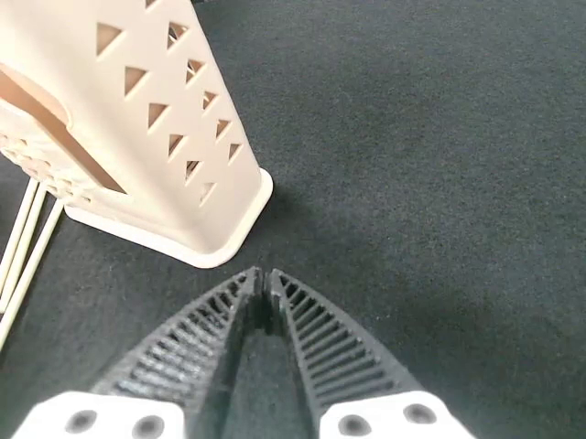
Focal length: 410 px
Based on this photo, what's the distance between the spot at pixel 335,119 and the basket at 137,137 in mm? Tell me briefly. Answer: Best guess: 122 mm.
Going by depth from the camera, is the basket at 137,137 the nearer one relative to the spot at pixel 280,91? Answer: yep
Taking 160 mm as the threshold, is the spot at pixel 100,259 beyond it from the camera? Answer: yep
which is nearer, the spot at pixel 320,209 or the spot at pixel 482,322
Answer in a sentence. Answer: The spot at pixel 482,322 is the nearer one.
